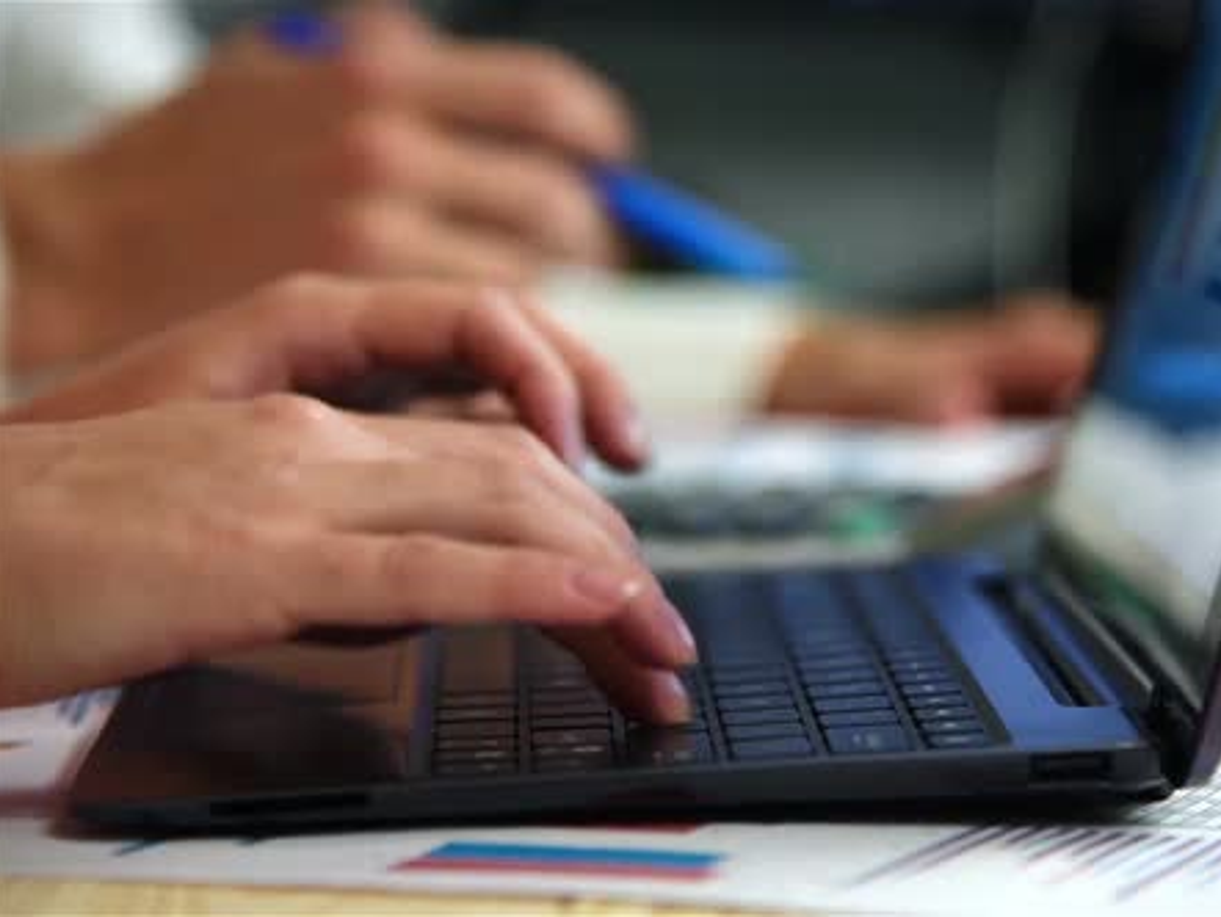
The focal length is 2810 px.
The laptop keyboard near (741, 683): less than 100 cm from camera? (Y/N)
Y
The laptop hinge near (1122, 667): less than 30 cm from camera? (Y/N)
N
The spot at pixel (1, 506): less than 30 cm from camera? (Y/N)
N
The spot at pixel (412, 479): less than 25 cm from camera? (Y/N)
N
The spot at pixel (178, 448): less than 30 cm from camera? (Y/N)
N
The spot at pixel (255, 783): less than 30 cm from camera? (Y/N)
N
